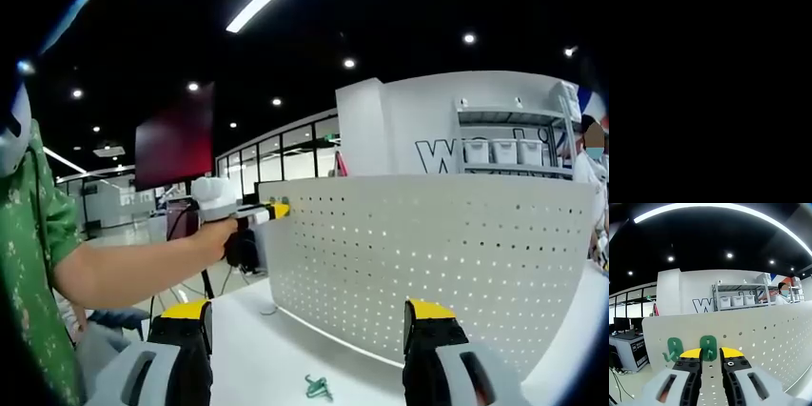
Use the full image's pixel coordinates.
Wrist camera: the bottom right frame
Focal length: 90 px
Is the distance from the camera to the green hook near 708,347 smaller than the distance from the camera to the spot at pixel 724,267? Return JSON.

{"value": true}

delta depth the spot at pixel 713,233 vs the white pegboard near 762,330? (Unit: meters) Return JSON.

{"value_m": 1.59}

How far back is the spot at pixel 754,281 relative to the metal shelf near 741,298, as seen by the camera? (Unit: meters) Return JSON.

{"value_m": 0.76}

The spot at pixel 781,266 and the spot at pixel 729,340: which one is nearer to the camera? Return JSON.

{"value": "spot at pixel 729,340"}

